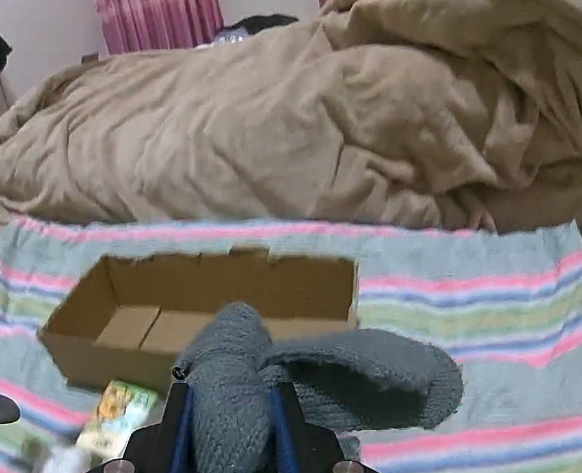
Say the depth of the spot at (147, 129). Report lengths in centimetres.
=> 59.0 cm.
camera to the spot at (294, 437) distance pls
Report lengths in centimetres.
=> 8.7 cm.
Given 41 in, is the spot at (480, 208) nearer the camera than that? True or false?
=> True.
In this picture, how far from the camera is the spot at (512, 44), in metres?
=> 0.361 m.
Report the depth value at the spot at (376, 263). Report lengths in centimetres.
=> 41.4 cm.
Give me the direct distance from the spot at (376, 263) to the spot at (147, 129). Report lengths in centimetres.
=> 41.0 cm.
